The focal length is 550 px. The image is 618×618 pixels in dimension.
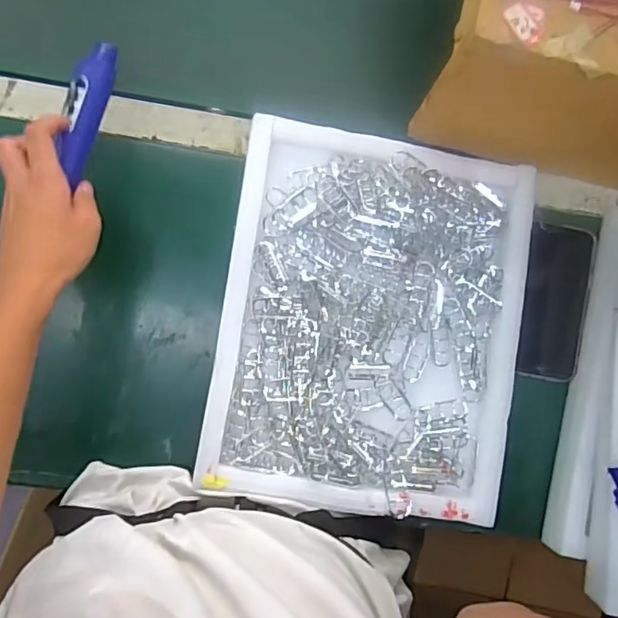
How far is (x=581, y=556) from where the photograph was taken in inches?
20.50

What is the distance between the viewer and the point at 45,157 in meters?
0.444

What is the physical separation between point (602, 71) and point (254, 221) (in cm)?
30.7

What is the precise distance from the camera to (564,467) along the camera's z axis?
1.808 feet

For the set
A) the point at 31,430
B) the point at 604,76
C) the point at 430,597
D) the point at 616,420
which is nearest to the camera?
the point at 604,76

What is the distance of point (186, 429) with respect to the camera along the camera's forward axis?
0.549 m

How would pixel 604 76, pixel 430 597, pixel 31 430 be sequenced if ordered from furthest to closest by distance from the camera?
1. pixel 430 597
2. pixel 31 430
3. pixel 604 76

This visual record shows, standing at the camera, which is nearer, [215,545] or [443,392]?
[215,545]

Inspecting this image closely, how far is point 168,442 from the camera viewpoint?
548 mm

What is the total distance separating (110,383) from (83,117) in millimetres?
247

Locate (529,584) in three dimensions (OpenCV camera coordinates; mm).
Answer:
(391, 486, 972)

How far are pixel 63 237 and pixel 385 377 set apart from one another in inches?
12.16

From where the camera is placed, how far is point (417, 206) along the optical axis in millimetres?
529

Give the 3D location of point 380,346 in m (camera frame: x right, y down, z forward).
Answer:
(0.070, 0.037, 0.537)

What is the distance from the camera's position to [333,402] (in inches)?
20.73

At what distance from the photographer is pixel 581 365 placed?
1.836 feet

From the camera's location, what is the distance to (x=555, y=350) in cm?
62.7

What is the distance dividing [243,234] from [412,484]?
284mm

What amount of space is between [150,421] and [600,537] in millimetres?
438

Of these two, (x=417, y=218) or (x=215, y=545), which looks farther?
(x=417, y=218)

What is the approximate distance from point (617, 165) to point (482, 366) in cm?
22.9

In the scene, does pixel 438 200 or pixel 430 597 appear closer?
pixel 438 200

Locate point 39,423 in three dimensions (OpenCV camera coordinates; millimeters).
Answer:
(-255, 109, 539)
